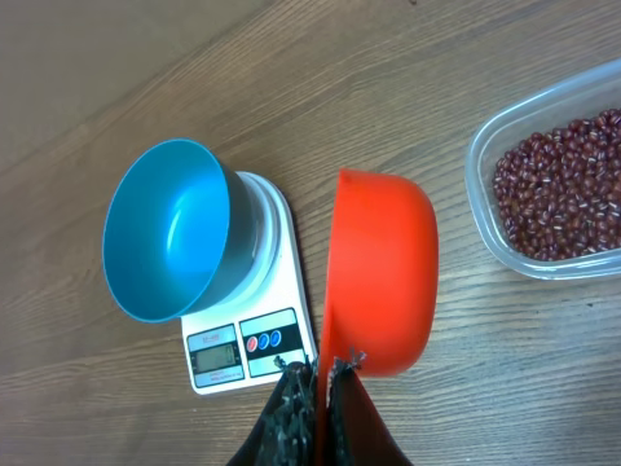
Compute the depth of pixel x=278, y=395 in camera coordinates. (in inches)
3.0 in
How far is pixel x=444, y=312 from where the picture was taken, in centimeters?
33.9 cm
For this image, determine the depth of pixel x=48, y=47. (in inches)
21.5 in
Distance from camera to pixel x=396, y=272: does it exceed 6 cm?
yes
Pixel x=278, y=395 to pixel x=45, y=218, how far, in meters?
0.750 m
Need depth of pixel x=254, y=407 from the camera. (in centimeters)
41.9 cm
